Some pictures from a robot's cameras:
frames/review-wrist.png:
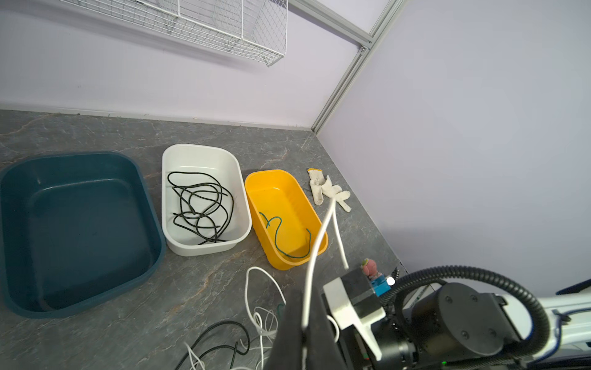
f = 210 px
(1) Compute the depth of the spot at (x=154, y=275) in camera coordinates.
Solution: Estimated at 36.8 cm.
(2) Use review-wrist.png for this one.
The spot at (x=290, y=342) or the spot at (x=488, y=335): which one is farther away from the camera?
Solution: The spot at (x=488, y=335) is the more distant one.
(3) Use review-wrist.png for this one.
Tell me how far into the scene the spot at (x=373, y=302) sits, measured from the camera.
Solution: Around 18.6 cm.
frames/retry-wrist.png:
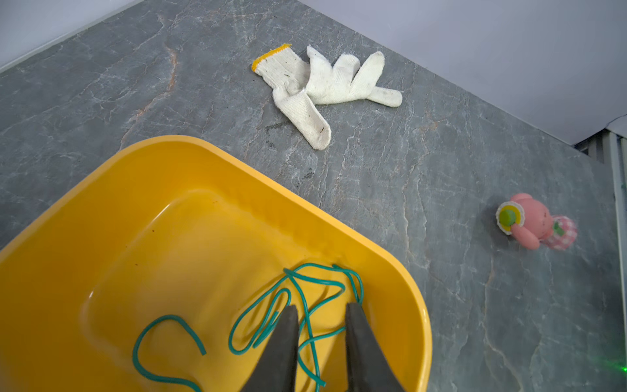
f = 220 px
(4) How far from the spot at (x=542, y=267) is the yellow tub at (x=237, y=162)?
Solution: 32.6 cm or so.
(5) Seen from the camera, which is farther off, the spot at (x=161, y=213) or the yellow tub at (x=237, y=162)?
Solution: The more distant is the spot at (x=161, y=213).
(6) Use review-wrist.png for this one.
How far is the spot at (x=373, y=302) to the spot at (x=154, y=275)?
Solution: approx 37.5 cm
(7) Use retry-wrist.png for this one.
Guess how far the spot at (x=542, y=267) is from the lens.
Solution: I'd estimate 23.7 cm.
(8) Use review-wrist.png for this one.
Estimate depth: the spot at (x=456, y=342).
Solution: Around 18.3 cm.
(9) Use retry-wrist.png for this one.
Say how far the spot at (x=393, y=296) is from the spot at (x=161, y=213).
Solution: roughly 20.9 cm
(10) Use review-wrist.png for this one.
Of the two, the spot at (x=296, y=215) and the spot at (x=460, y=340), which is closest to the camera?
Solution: The spot at (x=460, y=340), I think.
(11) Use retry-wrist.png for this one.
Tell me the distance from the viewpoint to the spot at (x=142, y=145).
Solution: The camera is 16.1 cm from the spot at (x=142, y=145).
